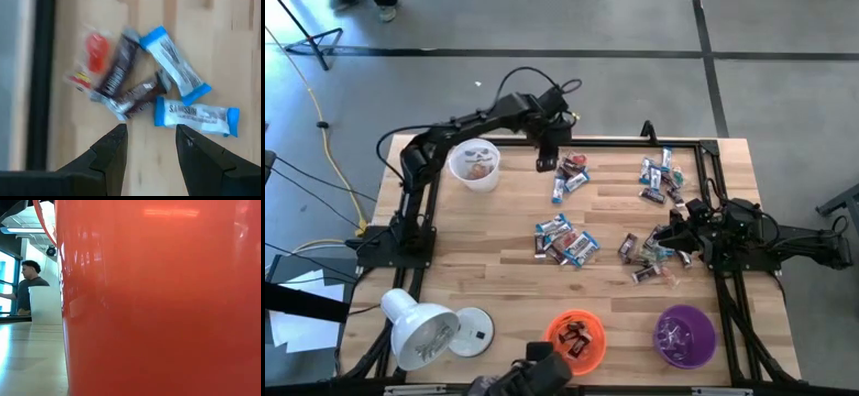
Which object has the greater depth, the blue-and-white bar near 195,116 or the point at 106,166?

The blue-and-white bar near 195,116.

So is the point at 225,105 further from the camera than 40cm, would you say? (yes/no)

No.

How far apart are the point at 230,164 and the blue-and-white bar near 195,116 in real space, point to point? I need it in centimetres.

14.5cm.

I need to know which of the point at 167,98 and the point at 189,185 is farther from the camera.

The point at 167,98.

